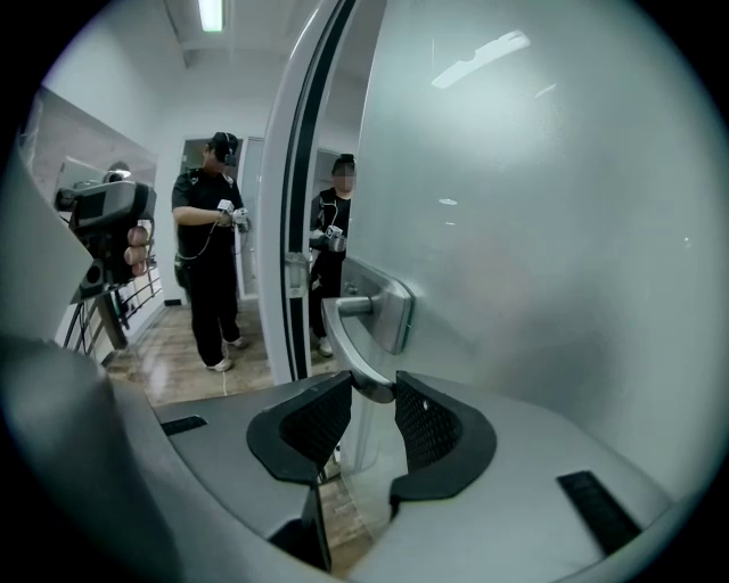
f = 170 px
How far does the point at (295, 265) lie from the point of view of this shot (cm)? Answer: 25.7 centimetres from the camera.
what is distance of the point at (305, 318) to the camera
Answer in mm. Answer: 299 millimetres, roughly.
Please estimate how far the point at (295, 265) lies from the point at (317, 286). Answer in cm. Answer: Roughly 97.4 centimetres.
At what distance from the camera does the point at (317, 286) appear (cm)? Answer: Close to 120.0 centimetres.
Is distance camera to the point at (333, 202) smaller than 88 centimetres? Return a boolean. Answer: False
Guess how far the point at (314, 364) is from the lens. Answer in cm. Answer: Around 127.1 centimetres.
